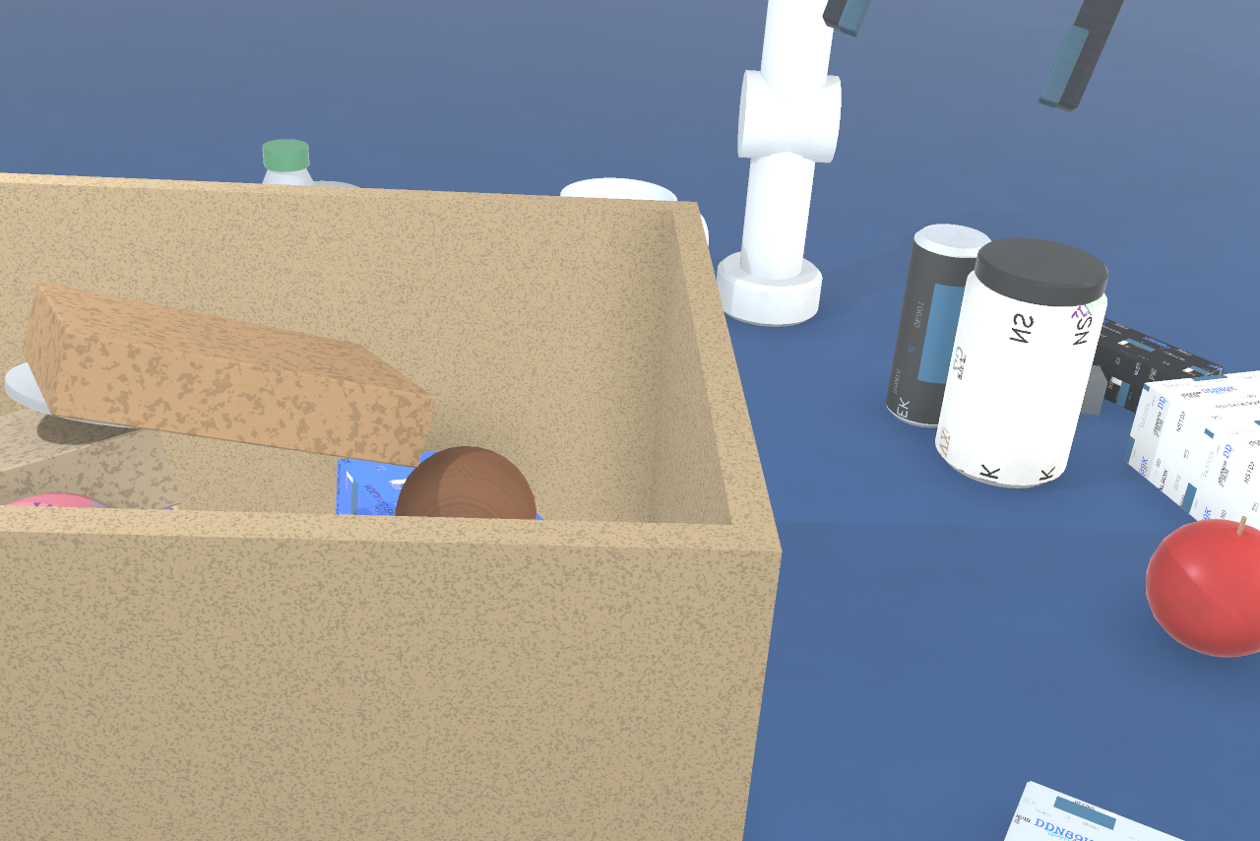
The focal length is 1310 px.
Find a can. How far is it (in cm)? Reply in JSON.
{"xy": [930, 320], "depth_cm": 87.5}
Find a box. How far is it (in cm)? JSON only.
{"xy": [220, 378], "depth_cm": 47.3}
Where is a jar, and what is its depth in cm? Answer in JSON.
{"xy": [1021, 361], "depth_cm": 80.2}
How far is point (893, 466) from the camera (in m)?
0.87
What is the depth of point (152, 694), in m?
0.40
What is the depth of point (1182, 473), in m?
0.84
